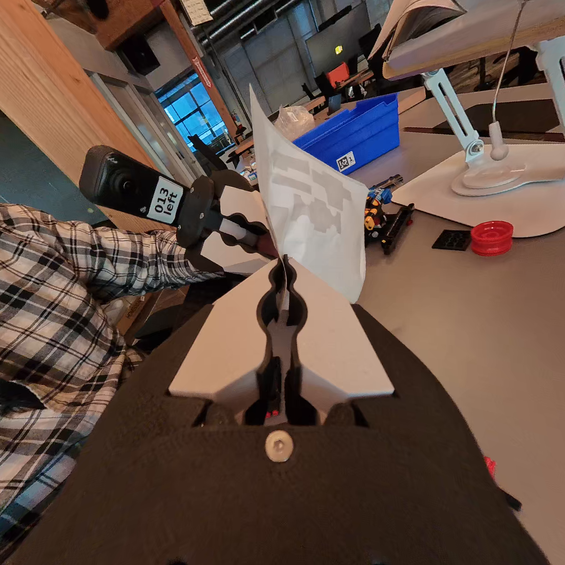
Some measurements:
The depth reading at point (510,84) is 204 centimetres.
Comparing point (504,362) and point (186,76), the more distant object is point (186,76).
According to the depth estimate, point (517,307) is 19 centimetres from the camera.
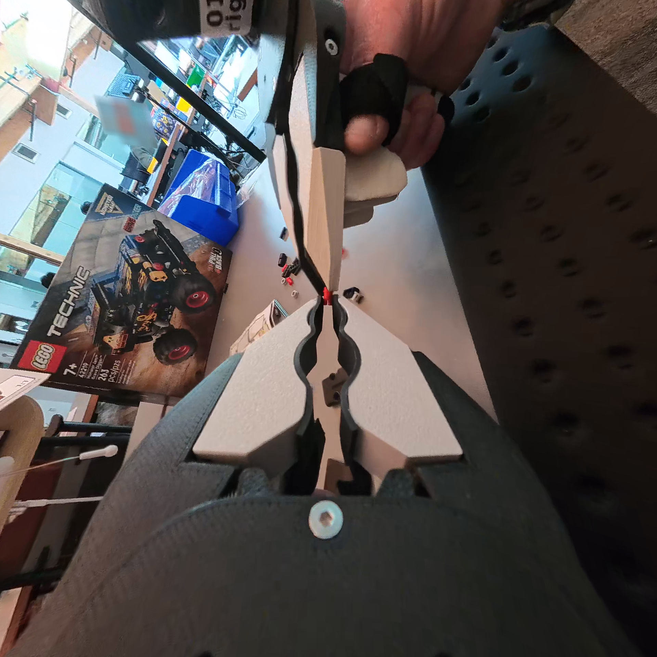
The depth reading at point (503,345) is 13 centimetres.
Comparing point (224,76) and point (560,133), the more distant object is point (224,76).
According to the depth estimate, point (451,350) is 17 centimetres from the camera.
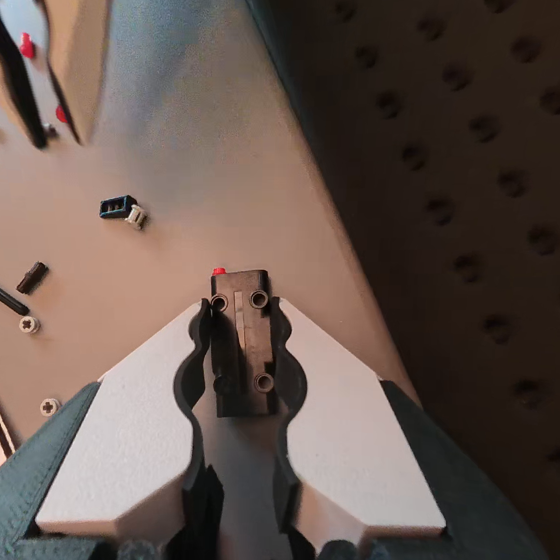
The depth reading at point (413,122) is 15 centimetres.
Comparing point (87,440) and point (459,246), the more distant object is point (459,246).
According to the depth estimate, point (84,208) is 18 centimetres from the camera.
